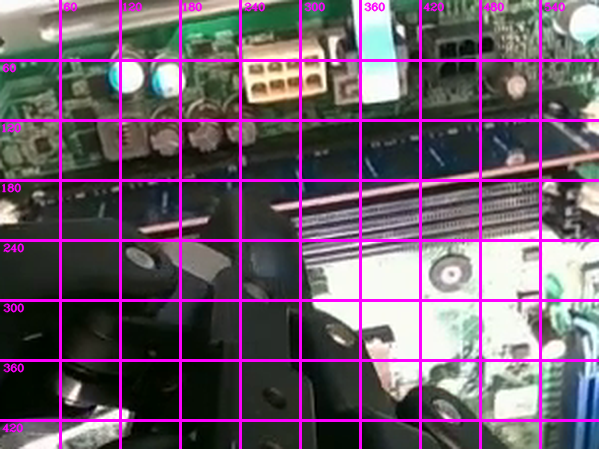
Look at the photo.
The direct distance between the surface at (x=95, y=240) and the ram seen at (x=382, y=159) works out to 4 in.
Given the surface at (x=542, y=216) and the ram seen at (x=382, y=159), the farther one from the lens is the surface at (x=542, y=216).
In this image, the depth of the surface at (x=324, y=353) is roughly 5 in.
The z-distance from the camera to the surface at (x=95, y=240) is 4 in.
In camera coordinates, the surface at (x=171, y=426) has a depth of 4 in.
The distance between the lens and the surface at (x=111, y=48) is 7 in.
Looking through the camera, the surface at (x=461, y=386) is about 9 in away.
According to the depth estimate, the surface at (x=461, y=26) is 7 in from the camera.
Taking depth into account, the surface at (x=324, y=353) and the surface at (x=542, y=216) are 4 in apart.
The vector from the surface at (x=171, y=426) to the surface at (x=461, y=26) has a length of 5 in.
